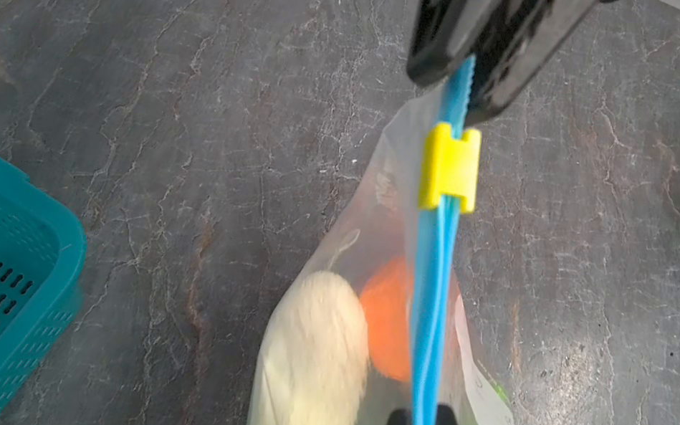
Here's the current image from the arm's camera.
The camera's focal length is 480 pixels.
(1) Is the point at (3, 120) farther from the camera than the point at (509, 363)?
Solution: Yes
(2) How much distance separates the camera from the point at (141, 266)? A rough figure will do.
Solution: 417 millimeters
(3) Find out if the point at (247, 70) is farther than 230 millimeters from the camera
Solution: Yes
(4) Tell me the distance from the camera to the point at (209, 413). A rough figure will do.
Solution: 386 millimeters
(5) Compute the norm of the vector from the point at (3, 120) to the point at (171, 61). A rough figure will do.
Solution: 140 millimeters
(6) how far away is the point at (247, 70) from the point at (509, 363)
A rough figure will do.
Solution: 344 millimeters
